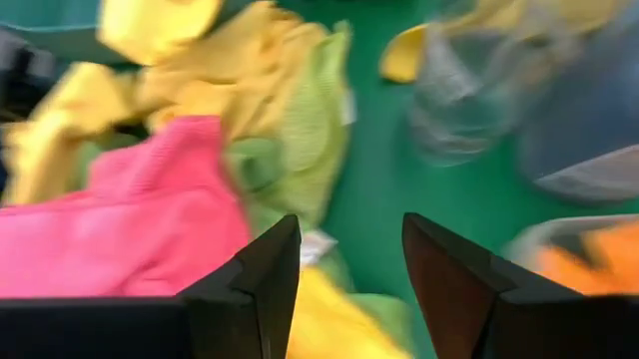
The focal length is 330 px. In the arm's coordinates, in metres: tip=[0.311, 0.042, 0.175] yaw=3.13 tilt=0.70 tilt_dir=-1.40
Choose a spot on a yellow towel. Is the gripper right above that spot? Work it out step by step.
Yellow towel: pixel (335, 333)
Spot straight below the gripper: (360, 266)
Offset right in the image ~ -0.017 m
Offset up in the image ~ -0.048 m
Image right, in the arm's axes = (cos(yaw), sin(yaw)) = (cos(3.13), sin(3.13)) = (-1.000, 0.012)
Image up, in the arm's axes = (-sin(yaw), cos(yaw)) = (-0.012, -1.000)
Move = offset right * image right + offset up * image up = -0.017 * (-1.000, 0.012) + (-0.048) * (-0.012, -1.000) = (0.018, 0.048) m
Target = tip + move = (0.311, 0.042) + (0.018, 0.048) = (0.329, 0.090) m
Distance to move = sqrt(0.018**2 + 0.048**2) = 0.051 m
Lined up (within 0.02 m)? 0.051 >= 0.02, so no
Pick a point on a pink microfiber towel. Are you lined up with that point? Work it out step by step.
Pink microfiber towel: pixel (132, 237)
Spot straight below the gripper: (360, 266)
Offset right in the image ~ -0.132 m
Offset up in the image ~ 0.009 m
Image right, in the arm's axes = (cos(yaw), sin(yaw)) = (cos(3.13), sin(3.13)) = (-1.000, 0.012)
Image up, in the arm's axes = (-sin(yaw), cos(yaw)) = (-0.012, -1.000)
Move = offset right * image right + offset up * image up = -0.132 * (-1.000, 0.012) + 0.009 * (-0.012, -1.000) = (0.132, -0.011) m
Target = tip + move = (0.311, 0.042) + (0.132, -0.011) = (0.443, 0.031) m
Distance to move = sqrt(0.132**2 + (-0.011)**2) = 0.132 m
Lined up (within 0.02 m)? 0.132 >= 0.02, so no
